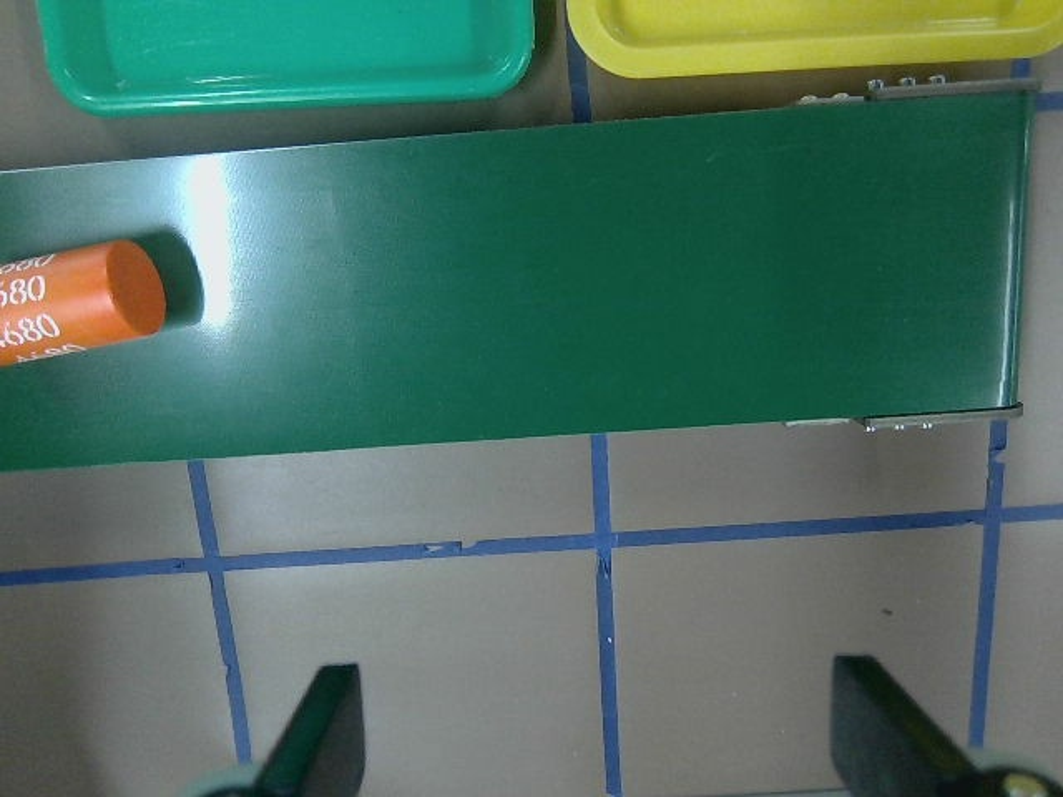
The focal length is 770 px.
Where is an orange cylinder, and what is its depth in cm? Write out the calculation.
Position in the image: (87, 298)
Edge pixels: (66, 250), (86, 348)
Size in pixels = √((86 − 66)² + (348 − 250)²) = 100 px
Real size ≈ 4.6 cm
Depth = focal length × real size ÷ size in pixels = 770 × 4.6 ÷ 100 = 35.4 cm
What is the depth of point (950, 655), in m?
0.493
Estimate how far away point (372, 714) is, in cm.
50.9
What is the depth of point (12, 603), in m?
0.494
